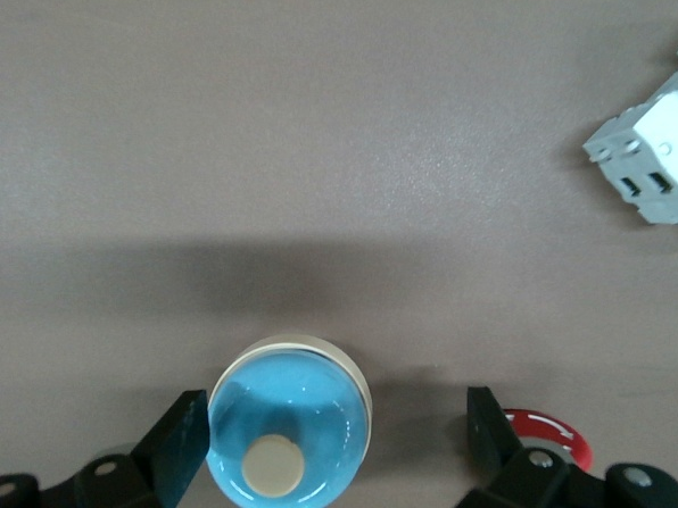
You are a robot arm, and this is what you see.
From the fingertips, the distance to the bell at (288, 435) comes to 0.03 metres.
